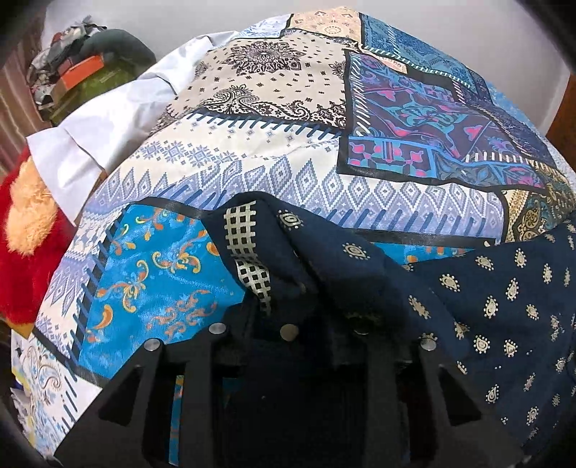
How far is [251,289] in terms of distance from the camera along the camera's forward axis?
0.097 meters

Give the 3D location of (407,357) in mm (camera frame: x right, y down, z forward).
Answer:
(42, 45, 61)

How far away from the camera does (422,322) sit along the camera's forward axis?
75 mm

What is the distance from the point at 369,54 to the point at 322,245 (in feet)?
1.180

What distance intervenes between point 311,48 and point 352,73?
81 millimetres

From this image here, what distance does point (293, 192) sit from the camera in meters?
0.133

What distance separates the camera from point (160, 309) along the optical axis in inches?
3.69

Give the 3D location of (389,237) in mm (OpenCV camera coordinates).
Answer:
(56, 3, 115)

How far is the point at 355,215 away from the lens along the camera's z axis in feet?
0.406

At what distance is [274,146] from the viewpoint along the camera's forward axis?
0.155 meters

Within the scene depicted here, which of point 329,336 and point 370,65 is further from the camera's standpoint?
point 370,65

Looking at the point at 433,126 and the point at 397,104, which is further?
the point at 397,104

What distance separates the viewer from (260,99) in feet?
0.617

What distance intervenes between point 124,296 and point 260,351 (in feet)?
0.255

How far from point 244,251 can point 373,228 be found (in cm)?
7.2

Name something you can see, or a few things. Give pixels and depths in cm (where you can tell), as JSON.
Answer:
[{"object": "red plush cushion", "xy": [25, 259]}, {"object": "patchwork sheet", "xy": [274, 169], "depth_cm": 14.2}, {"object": "orange box", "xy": [79, 72]}, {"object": "white pillow", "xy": [119, 119], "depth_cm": 19.7}]

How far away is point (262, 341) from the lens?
8.1cm

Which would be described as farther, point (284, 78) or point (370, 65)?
point (370, 65)
